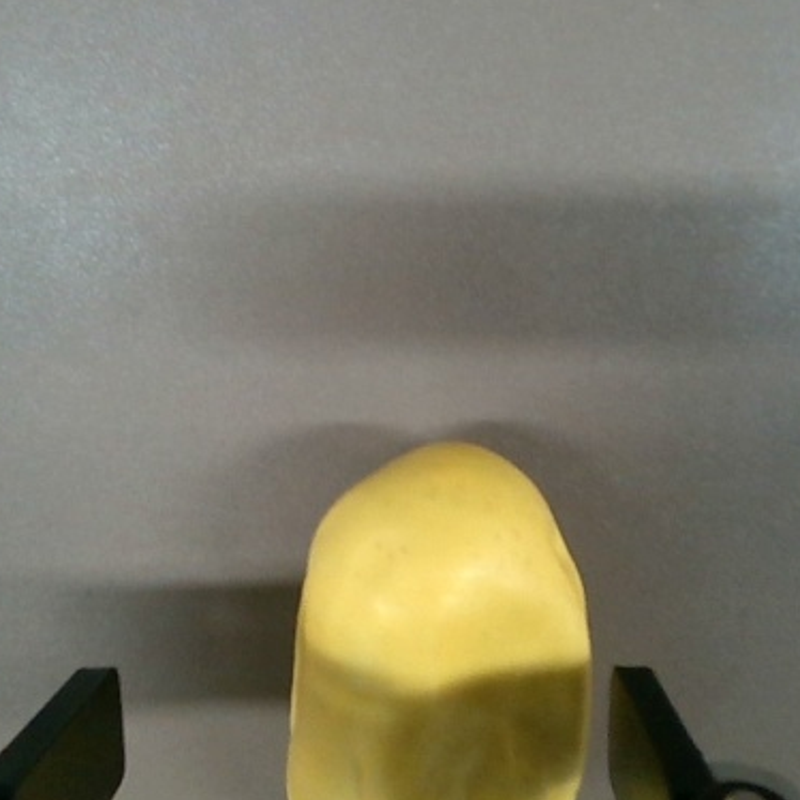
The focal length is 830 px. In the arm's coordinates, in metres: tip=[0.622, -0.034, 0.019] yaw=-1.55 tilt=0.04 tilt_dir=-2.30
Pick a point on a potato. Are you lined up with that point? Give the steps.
Potato: at (439, 572)
Going straight down, the gripper lands at: (367, 722)
Gap right in the image ~ 0.013 m
Gap up in the image ~ 0.044 m
Image right, in the arm's axes = (cos(yaw), sin(yaw)) = (cos(-1.55), sin(-1.55)) = (0.021, -1.000)
Image up, in the arm's axes = (-sin(yaw), cos(yaw)) = (1.000, 0.021)
Move = gap right * image right + gap up * image up = 0.013 * (0.021, -1.000) + 0.044 * (1.000, 0.021) = (0.044, -0.012) m
New position = tip + move = (0.622, -0.034) + (0.044, -0.012) = (0.666, -0.046) m
Distance to move = sqrt(0.044**2 + (-0.012)**2) = 0.046 m
Lined up (within 0.02 m)? 0.046 >= 0.02, so no
